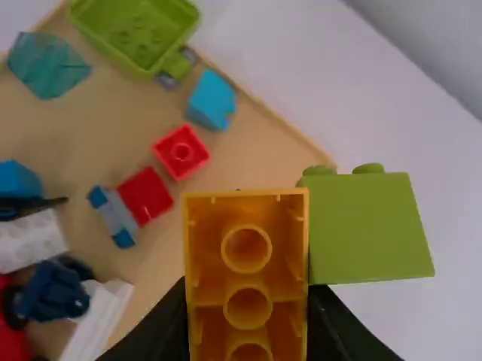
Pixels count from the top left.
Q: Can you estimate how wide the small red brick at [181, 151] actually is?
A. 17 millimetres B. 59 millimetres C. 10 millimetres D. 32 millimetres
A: D
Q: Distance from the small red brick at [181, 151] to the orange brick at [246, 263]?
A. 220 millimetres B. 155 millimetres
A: B
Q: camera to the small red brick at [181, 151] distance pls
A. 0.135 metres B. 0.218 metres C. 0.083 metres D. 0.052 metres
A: B
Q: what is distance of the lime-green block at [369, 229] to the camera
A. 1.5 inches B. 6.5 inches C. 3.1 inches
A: C
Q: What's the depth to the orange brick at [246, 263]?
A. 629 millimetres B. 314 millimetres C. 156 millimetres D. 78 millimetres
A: D
